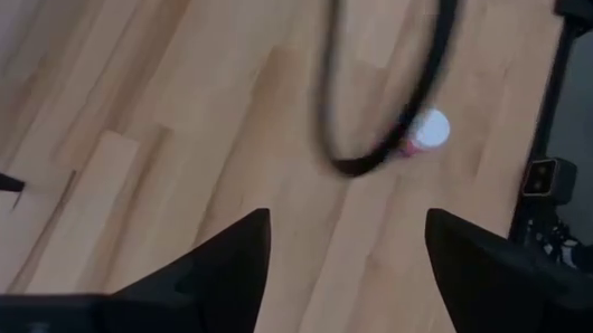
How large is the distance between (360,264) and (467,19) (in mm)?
335

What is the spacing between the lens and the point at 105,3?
0.43 metres

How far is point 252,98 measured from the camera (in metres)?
0.42

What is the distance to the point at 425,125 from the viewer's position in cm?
34.4

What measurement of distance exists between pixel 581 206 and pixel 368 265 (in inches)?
55.50

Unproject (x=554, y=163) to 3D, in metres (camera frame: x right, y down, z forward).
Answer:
(0.283, -0.003, 0.377)

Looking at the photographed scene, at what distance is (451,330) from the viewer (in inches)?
15.50

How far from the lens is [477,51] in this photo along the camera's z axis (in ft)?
1.45

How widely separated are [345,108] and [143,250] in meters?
0.27

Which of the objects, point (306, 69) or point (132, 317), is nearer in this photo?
point (132, 317)

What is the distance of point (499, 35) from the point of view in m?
0.45

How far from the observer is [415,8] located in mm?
446

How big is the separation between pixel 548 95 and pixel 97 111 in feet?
1.77

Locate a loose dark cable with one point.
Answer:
[404,126]

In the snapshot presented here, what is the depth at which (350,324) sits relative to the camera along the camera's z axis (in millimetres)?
389

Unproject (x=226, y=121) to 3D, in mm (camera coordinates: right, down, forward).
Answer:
(-78, -51, 415)

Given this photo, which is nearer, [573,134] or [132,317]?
[132,317]
